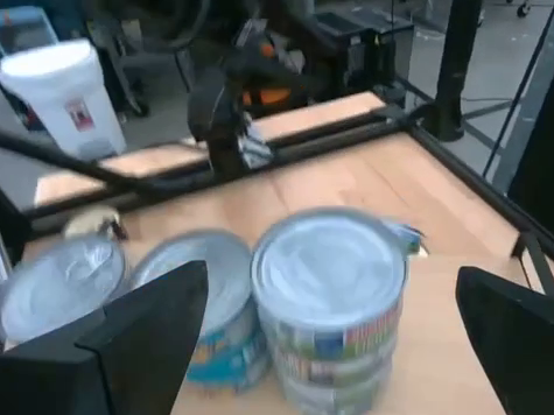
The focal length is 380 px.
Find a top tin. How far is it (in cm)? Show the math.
Location: (328, 261)
Edges: (251, 269), (405, 269)
Span in the image = 405 - 251 = 154 px
True span: about 8.1 cm
Depth = focal length * true span / span in the image = 380 * 8.1 / 154 = 20.0 cm
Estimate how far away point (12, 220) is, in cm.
58.3
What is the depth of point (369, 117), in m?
0.782
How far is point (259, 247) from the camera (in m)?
0.212
